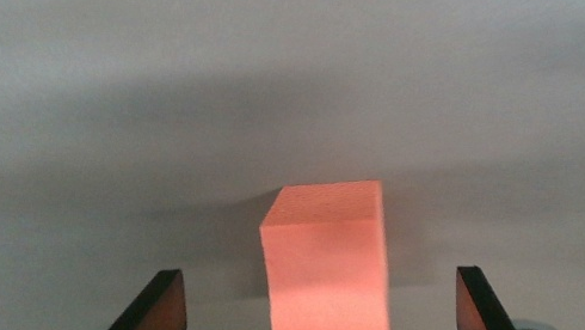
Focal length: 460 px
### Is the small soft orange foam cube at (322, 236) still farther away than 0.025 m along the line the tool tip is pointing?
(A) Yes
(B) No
A

